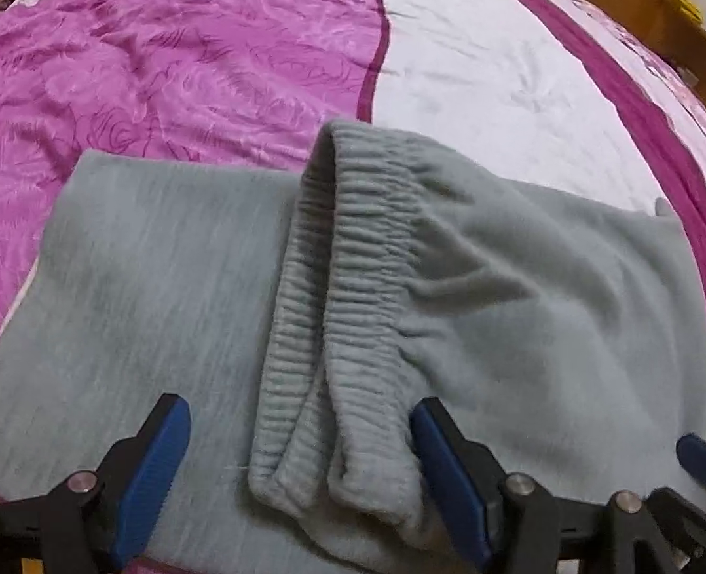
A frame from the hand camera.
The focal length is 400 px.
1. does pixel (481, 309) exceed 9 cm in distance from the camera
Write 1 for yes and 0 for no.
1
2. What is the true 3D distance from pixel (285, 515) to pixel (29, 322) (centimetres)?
about 10 cm
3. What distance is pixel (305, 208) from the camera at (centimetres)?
about 13 cm
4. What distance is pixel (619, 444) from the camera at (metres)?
about 0.12 m
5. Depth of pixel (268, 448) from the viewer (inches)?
about 4 in
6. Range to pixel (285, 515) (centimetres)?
about 10 cm
